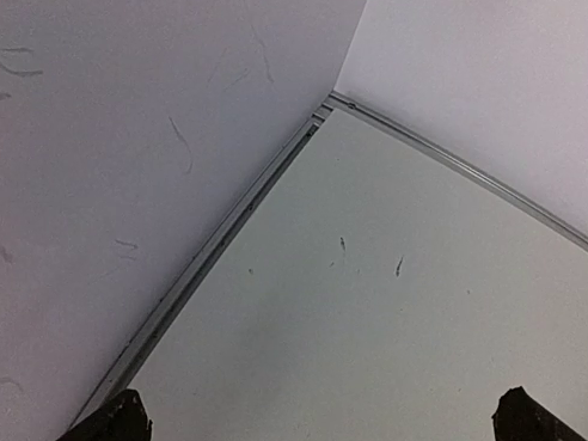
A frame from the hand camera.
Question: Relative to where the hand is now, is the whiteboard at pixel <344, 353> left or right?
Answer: right

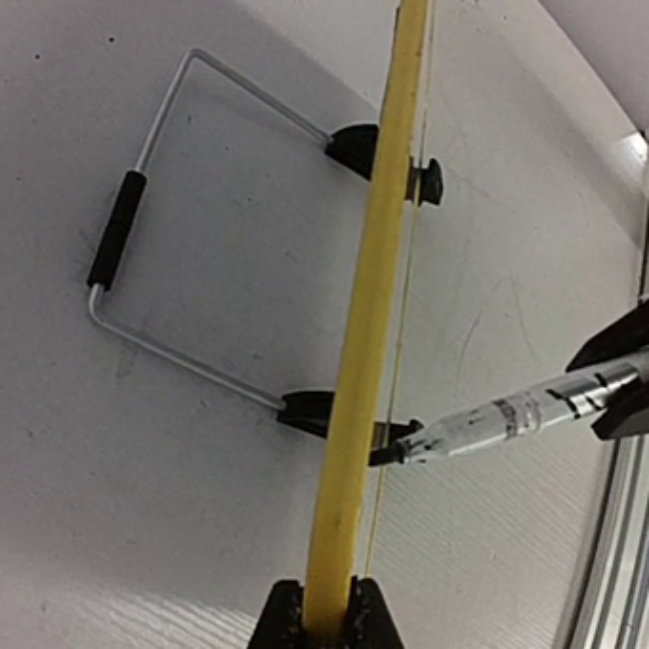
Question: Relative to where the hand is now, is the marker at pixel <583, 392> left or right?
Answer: right

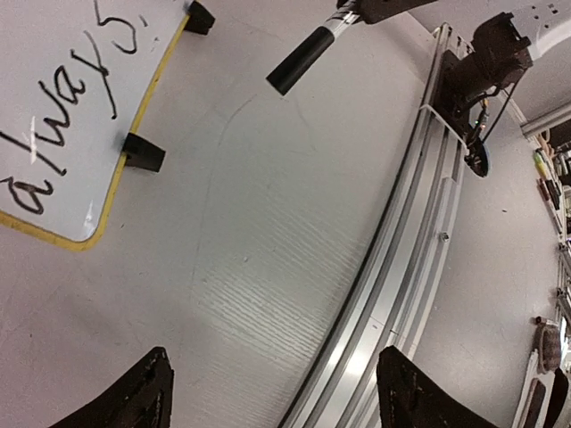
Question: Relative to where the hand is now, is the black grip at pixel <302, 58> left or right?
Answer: right

